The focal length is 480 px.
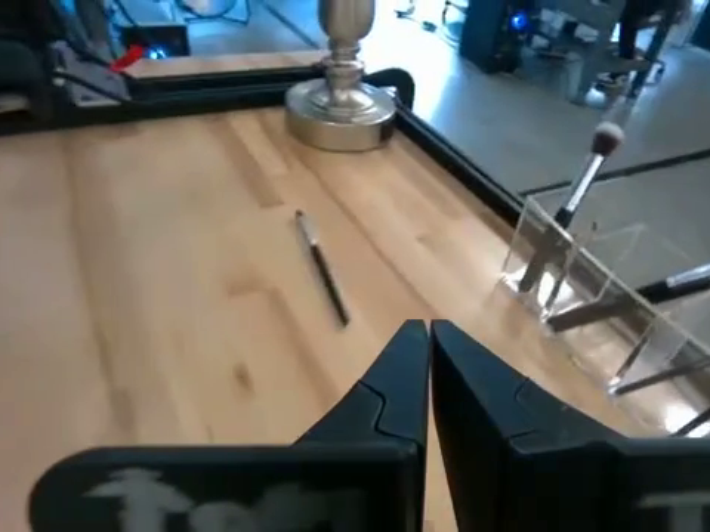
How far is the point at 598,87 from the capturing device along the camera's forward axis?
320.8cm

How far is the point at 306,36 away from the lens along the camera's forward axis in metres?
3.40

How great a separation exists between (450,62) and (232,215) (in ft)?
10.80

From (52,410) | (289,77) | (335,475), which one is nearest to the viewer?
(335,475)

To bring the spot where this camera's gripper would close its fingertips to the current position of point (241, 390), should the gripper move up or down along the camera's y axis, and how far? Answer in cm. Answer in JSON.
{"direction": "down", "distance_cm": 5.7}

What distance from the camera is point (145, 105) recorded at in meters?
0.53

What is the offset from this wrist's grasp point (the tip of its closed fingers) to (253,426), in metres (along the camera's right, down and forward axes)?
(-0.076, 0.073, 0.170)

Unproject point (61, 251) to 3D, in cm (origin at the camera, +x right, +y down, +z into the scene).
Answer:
(-21.8, -1.1, 37.3)

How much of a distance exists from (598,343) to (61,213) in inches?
17.14

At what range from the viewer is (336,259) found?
15.44 inches

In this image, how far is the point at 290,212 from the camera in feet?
1.43

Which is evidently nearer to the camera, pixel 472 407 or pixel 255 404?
pixel 472 407

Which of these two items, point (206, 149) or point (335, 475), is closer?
point (335, 475)

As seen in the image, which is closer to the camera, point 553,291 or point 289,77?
point 553,291

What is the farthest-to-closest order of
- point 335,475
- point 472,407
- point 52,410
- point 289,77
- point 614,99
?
point 614,99, point 289,77, point 52,410, point 472,407, point 335,475

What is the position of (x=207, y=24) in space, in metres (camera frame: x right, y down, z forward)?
(-1.011, -1.671, 3.371)

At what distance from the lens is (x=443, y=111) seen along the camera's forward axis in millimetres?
2677

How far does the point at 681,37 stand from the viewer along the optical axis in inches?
165.87

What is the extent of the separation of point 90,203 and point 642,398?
0.45 m

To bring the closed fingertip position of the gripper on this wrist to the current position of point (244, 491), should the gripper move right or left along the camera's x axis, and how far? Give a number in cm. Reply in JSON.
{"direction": "left", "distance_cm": 2.6}

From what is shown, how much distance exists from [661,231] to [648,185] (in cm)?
39.2

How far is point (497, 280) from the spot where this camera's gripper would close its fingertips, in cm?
29.6

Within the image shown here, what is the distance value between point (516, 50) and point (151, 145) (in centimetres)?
330.8

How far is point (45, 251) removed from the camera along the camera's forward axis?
0.37m

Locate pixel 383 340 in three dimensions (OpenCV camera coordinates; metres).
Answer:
(0.020, 0.051, 0.333)

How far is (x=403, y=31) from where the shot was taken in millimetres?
3768

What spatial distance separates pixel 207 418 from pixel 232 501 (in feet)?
0.87
